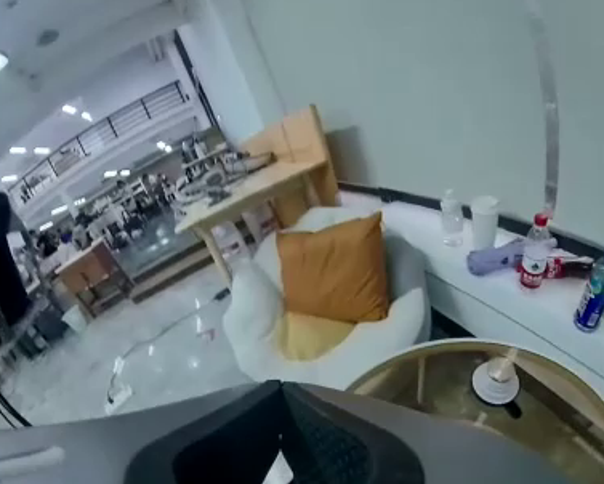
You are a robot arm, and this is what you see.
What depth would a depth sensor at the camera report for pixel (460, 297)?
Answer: approximately 80.1 centimeters
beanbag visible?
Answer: yes
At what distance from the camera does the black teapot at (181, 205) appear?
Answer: I can't see the black teapot here.
